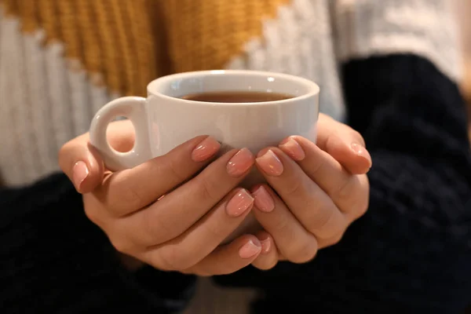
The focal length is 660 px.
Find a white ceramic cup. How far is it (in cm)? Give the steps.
Pixel: (209, 117)
Opposite edges: (90, 129), (318, 104)
Apparent size = sqrt((318 - 90)**2 + (129 - 104)**2) = 229 px
Physical size ~ 10.7 cm
Depth = focal length * physical size / apparent size = 660 * 10.7 / 229 = 30.8 cm
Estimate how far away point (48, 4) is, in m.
0.434
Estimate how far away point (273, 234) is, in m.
0.323
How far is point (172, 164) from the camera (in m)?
0.304
